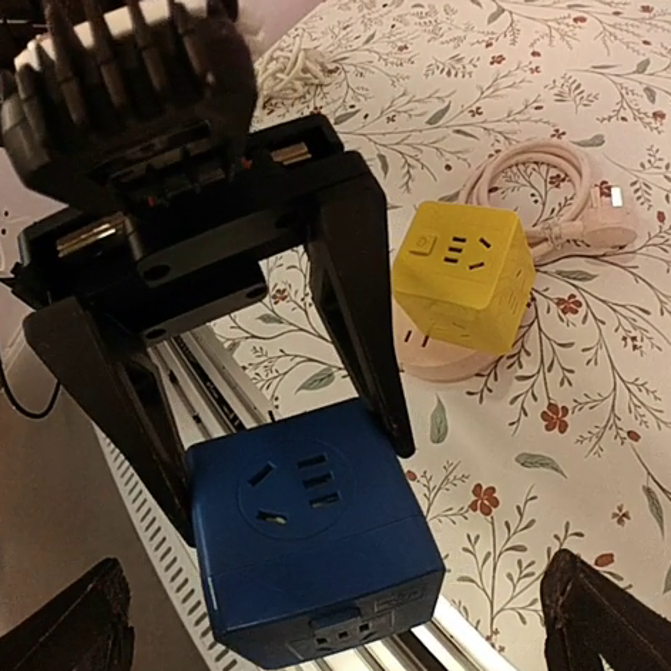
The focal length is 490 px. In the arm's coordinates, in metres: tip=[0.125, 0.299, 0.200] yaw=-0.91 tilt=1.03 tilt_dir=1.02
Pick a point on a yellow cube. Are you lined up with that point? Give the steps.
Yellow cube: at (465, 262)
Where the gripper would land if lowered vertically: (360, 589)
Offset right in the image: about 0.018 m
Offset up in the image: about 0.144 m
Image right, in the arm's axes = (cos(yaw), sin(yaw)) = (cos(-0.91), sin(-0.91)) = (0.614, -0.790)
Image up, in the arm's axes = (-sin(yaw), cos(yaw)) = (0.790, 0.614)
Move = offset right * image right + offset up * image up = 0.018 * (0.614, -0.790) + 0.144 * (0.790, 0.614) = (0.125, 0.074) m
New position = tip + move = (0.125, 0.299) + (0.125, 0.074) = (0.250, 0.373) m
Length of the move = sqrt(0.125^2 + 0.074^2) = 0.145 m
Lined up (within 0.02 m)? 0.145 >= 0.02, so no
